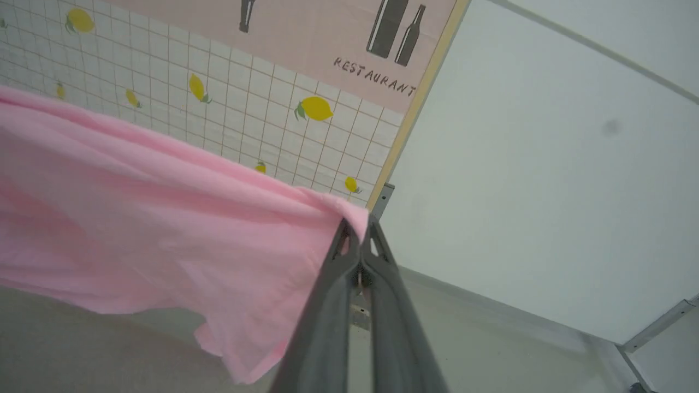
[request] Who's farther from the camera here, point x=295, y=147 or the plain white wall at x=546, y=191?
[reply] the plain white wall at x=546, y=191
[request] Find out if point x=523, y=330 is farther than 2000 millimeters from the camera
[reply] no
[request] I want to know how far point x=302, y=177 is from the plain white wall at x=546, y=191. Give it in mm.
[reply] approx. 689 millimeters
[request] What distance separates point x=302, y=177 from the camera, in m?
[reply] approx. 0.674 meters
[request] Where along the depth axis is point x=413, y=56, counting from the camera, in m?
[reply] approx. 0.523 meters
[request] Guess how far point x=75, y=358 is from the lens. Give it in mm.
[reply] approx. 273 millimeters
